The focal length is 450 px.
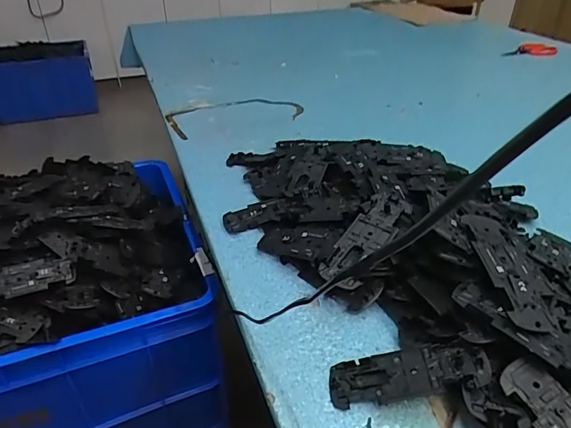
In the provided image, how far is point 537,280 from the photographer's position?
41.8cm

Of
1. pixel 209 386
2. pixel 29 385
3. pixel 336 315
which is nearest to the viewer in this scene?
pixel 336 315

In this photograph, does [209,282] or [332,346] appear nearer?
[332,346]

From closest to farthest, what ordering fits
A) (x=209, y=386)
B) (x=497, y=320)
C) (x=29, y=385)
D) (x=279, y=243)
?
1. (x=497, y=320)
2. (x=279, y=243)
3. (x=29, y=385)
4. (x=209, y=386)

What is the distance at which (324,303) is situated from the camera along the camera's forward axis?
0.457 meters

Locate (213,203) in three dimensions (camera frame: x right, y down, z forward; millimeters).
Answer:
(-105, -15, 645)

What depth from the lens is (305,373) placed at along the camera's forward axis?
38.9cm

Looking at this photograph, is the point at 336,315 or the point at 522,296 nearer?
the point at 522,296

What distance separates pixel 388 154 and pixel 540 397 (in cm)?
41.0

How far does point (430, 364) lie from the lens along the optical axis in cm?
36.1

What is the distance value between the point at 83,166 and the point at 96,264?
10.88 inches

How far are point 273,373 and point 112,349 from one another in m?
0.318

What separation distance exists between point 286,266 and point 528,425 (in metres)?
0.268

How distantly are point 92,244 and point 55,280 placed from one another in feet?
0.223

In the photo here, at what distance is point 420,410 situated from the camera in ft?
1.180

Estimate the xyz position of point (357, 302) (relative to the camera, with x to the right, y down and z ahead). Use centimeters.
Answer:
(7.2, 8.9, 44.8)

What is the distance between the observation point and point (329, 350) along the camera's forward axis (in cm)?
41.1

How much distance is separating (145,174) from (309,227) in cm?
62.8

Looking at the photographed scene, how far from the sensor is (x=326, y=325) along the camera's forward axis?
435mm

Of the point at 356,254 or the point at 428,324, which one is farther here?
the point at 356,254

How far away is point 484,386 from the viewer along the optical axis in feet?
1.121

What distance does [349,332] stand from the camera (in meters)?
0.427

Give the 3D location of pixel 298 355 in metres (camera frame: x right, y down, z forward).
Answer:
(0.012, 0.129, 0.404)
